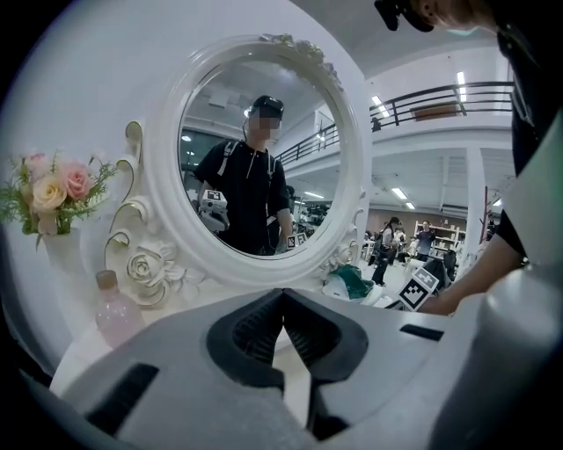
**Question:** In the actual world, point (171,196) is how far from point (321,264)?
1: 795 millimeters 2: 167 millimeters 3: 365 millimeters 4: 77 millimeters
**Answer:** 3

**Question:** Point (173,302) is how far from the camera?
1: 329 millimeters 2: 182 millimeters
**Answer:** 2

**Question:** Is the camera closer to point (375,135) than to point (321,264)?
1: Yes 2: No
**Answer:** 2

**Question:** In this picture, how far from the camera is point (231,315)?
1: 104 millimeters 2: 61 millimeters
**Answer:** 2

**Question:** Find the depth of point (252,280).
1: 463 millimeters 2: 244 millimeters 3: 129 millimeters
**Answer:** 2

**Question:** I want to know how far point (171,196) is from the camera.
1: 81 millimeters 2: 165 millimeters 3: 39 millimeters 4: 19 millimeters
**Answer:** 2

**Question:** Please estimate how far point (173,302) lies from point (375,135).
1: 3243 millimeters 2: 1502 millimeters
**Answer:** 1

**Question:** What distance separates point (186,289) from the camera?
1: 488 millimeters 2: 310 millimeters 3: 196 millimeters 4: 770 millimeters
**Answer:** 3

